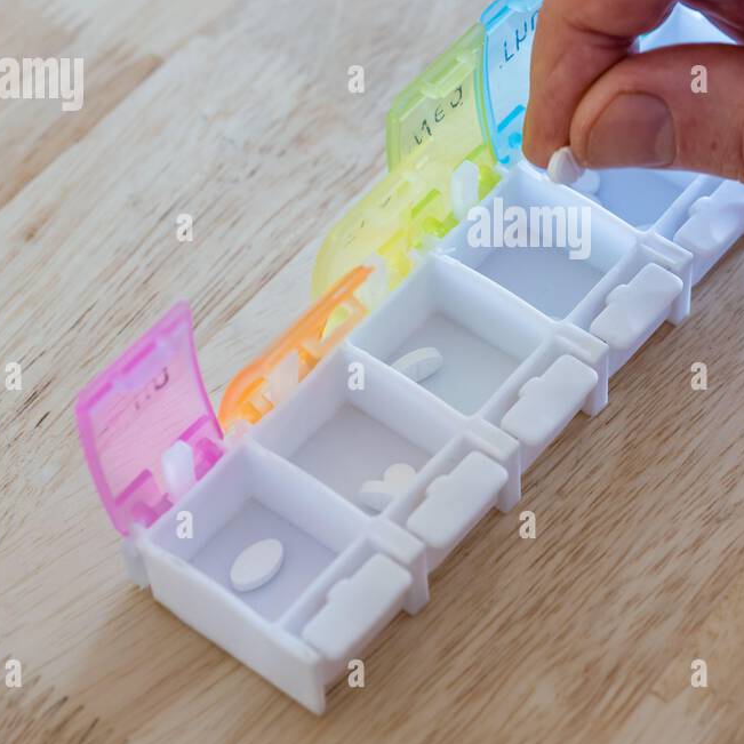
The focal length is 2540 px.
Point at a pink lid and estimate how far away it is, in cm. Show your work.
Pixel: (146, 421)
Edge pixels: (117, 528), (178, 302)
Size in pixels = √((178 − 117)² + (528 − 302)²) = 234 px
Actual size ≈ 2.7 cm
Distance = focal length × actual size / size in pixels = 2540 × 2.7 / 234 = 29.3 cm
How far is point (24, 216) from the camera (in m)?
0.333
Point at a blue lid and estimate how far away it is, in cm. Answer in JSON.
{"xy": [514, 52], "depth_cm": 32.8}
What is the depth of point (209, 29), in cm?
35.3
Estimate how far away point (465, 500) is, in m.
0.297
